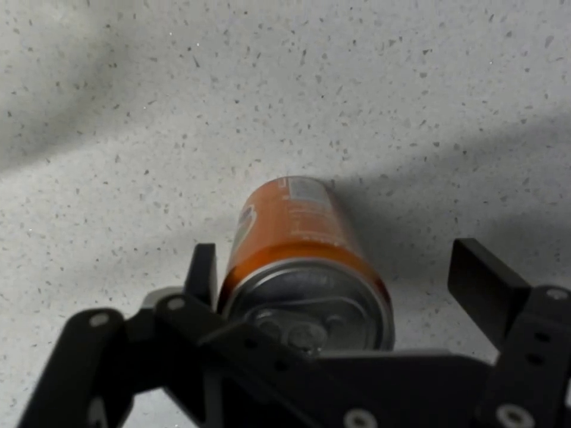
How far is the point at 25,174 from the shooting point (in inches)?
8.76

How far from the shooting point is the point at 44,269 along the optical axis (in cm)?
23.9

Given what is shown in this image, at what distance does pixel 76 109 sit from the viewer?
21.4 centimetres

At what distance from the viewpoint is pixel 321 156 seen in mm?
226

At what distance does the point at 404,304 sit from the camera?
0.252 metres

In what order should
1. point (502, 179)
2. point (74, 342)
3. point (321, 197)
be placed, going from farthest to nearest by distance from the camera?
point (502, 179) > point (321, 197) > point (74, 342)

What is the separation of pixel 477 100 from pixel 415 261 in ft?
0.287

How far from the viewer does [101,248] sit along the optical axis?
0.236 meters

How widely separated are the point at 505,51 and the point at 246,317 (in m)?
0.176

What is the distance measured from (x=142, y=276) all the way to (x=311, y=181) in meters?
0.109

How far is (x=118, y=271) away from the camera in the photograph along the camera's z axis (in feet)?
0.788

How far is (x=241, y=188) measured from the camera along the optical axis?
9.02 inches

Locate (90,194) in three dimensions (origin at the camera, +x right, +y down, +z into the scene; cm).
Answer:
(-10.5, -1.0, 22.7)

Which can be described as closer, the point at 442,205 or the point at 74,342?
the point at 74,342

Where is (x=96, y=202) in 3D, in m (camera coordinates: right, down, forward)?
(-0.102, -0.006, 0.228)

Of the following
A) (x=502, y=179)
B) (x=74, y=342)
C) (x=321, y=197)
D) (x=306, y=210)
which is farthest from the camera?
(x=502, y=179)

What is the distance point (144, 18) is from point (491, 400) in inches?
8.07

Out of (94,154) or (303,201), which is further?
(94,154)

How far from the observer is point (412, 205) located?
235mm

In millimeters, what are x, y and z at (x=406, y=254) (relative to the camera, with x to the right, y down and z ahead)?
(65, 22, 243)

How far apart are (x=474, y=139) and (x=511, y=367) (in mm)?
163

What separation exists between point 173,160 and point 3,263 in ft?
0.385

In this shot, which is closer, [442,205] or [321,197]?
[321,197]
